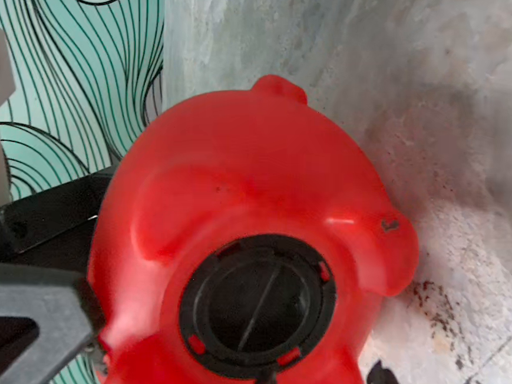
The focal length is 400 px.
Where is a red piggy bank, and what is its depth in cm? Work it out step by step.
Position in the image: (256, 245)
Endpoints: (88, 274), (417, 255)
Apparent size = √((417 - 88)² + (274 - 255)²) = 330 px
True size ≈ 9.5 cm
Depth = focal length × true size / apparent size = 400 × 9.5 / 330 = 11.5 cm
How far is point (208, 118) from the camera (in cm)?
11.7
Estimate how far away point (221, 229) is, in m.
0.10
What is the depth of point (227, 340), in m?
0.11
